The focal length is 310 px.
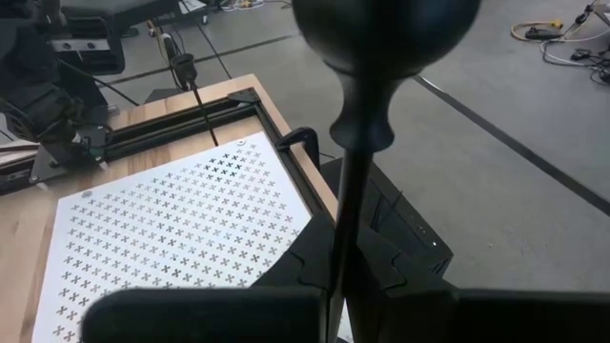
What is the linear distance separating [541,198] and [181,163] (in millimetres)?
1622

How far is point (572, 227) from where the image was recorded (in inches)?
51.28

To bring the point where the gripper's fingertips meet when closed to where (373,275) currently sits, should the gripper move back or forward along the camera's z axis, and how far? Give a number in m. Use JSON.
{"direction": "back", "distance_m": 0.044}

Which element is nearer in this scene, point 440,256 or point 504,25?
point 440,256

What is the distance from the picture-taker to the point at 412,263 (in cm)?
7.0

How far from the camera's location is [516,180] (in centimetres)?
149.7

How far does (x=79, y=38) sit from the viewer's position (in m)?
0.288

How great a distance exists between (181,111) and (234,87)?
143 mm

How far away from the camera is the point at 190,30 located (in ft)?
10.157

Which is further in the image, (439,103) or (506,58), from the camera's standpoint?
(506,58)

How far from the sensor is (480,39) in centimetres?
249.0

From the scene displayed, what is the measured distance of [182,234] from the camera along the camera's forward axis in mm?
274

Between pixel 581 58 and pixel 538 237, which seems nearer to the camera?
pixel 538 237

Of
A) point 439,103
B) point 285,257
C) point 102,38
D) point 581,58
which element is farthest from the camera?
point 581,58

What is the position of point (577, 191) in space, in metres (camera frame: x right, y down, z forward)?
(1.243, 0.082, 1.418)

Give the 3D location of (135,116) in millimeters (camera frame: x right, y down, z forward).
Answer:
(-379, -126, 691)

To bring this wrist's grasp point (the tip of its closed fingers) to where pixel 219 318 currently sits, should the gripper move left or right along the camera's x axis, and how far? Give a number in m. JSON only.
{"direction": "left", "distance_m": 0.021}

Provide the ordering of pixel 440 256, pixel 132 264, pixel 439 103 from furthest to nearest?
pixel 439 103 > pixel 440 256 > pixel 132 264

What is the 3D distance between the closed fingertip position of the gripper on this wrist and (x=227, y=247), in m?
0.176

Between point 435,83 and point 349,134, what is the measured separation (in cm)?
231.4

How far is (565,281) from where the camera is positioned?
1157 millimetres

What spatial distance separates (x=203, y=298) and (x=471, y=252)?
4.725 ft

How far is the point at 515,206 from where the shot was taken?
1.399 m

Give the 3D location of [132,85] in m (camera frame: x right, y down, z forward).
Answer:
(-1.290, -0.656, 2.310)

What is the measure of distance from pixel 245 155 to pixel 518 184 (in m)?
1.568

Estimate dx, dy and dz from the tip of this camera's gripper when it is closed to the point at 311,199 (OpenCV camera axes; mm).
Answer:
(-3, 23, 379)

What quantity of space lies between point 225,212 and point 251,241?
0.139 ft
